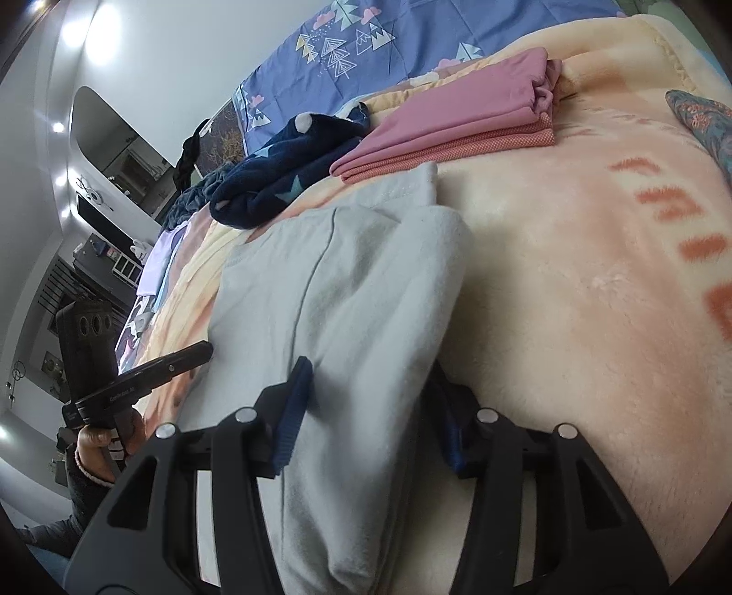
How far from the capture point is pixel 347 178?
0.242 metres

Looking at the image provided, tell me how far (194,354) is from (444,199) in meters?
0.222

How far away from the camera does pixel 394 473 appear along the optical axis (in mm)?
75

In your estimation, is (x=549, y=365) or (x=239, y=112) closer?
(x=549, y=365)

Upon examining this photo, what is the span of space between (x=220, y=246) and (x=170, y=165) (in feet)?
12.714

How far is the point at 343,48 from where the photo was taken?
2.128ft

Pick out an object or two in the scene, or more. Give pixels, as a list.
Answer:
- floral cloth (705,119)

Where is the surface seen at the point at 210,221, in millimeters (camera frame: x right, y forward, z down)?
(-494, 770, -214)

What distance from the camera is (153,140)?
1355 millimetres

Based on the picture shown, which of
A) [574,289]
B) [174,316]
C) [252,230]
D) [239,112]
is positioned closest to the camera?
[574,289]

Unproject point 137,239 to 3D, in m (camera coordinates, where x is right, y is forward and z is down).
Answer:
(-2.779, 2.530, -0.602)

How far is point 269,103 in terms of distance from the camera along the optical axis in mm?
870

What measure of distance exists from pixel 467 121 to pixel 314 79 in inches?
34.60

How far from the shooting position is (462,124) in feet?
0.534

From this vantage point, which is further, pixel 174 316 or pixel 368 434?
pixel 174 316

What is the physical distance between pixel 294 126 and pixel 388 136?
151 millimetres

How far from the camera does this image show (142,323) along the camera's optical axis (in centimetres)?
68.6

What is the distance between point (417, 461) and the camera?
0.262ft
